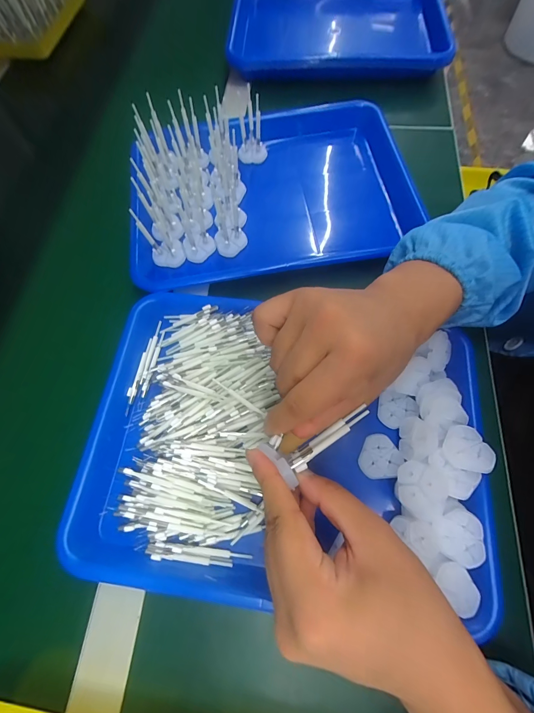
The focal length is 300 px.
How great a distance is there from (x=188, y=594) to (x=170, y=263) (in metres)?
0.311

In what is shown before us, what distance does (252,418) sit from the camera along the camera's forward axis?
0.274m

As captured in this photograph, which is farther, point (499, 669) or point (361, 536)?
point (499, 669)

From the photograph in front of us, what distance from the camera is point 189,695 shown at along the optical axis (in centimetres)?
22.1

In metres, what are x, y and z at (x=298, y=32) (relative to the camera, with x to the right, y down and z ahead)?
(0.057, -0.592, 0.546)

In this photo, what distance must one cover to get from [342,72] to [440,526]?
1.949ft

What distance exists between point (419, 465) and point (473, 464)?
39 mm

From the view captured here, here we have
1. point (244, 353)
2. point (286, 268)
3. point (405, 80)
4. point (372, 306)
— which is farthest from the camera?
point (405, 80)

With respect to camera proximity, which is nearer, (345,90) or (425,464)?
(425,464)

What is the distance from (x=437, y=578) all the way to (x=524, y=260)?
0.250 m

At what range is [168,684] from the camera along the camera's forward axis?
0.224 metres

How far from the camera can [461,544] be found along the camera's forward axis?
22.5cm

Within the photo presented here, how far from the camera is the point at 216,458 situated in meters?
0.261

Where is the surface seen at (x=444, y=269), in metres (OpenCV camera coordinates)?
(0.137, -0.067, 0.234)

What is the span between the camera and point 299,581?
148mm

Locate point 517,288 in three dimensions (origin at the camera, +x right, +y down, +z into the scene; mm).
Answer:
(206, -56, 248)

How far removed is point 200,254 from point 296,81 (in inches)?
14.22

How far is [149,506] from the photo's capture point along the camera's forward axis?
0.818 ft

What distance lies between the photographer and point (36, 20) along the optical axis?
49.3 centimetres

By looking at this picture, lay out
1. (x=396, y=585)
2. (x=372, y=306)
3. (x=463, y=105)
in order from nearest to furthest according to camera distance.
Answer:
(x=396, y=585)
(x=372, y=306)
(x=463, y=105)

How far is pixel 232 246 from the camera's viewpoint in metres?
0.347

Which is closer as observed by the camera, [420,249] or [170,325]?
[420,249]

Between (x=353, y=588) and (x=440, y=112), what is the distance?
0.580 meters
